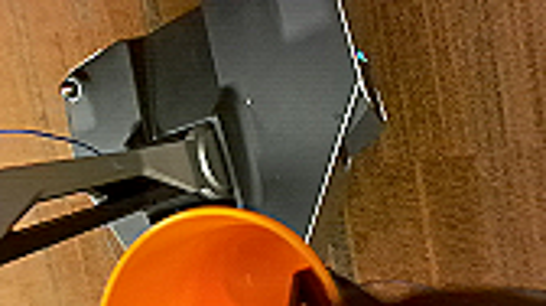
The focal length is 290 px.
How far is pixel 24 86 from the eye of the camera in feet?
3.822

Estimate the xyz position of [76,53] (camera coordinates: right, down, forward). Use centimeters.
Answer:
(-68.8, -35.0, 102.8)

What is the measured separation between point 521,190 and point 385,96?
34.5 centimetres

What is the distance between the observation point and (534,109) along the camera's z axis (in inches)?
23.29

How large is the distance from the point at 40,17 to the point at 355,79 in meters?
1.228

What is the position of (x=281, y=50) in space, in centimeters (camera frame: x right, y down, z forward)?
(1.4, -16.3, 46.5)

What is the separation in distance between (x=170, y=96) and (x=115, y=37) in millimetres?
541

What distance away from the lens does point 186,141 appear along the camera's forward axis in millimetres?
414

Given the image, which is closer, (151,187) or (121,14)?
(151,187)

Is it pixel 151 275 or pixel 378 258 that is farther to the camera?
pixel 378 258

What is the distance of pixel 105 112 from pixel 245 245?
585 millimetres

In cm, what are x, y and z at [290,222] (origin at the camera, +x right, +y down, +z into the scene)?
(2.9, 10.8, 45.5)

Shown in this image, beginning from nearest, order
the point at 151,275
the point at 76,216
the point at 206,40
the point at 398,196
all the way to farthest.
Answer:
the point at 151,275 → the point at 76,216 → the point at 206,40 → the point at 398,196

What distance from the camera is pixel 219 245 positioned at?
0.166 metres

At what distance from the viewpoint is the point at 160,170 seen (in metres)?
0.374

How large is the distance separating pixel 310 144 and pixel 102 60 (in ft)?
1.620

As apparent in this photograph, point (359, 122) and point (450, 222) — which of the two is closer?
point (359, 122)

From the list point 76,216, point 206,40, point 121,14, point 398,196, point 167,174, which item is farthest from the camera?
point 121,14

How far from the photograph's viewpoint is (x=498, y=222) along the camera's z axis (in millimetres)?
642

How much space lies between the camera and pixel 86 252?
47.46 inches

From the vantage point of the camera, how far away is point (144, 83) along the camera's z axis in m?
0.607

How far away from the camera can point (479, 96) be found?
62.1 centimetres

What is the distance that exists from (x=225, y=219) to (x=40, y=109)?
135.4 cm
